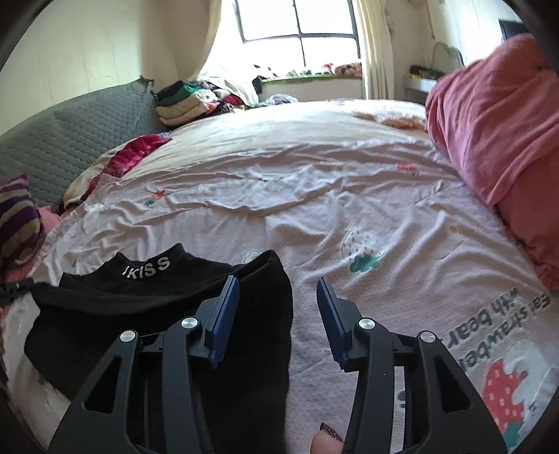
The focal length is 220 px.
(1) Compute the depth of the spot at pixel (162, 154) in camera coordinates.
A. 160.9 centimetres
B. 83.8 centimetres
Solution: B. 83.8 centimetres
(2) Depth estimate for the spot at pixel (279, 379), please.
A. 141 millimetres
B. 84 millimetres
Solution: A. 141 millimetres
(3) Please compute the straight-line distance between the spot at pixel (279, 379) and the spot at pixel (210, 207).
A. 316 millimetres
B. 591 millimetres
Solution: A. 316 millimetres
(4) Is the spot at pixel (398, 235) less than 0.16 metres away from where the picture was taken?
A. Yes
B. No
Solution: B. No
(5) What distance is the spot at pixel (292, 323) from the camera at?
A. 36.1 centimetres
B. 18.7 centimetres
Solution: B. 18.7 centimetres
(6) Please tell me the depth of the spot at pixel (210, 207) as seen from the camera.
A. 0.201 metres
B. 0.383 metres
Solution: B. 0.383 metres
